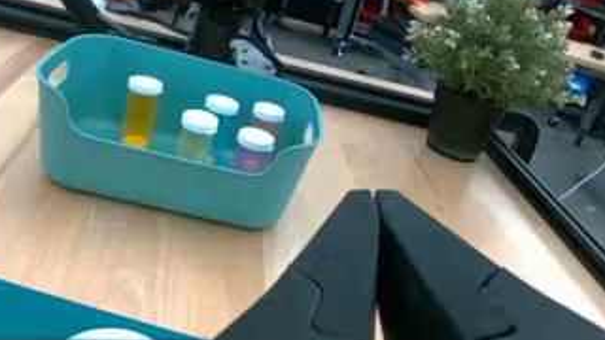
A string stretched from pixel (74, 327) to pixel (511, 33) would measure 20 inches.
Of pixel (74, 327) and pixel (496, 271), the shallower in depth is pixel (496, 271).
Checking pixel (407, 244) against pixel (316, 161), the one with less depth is pixel (407, 244).
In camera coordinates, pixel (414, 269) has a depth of 3 inches.
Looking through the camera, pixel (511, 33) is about 24 inches away.
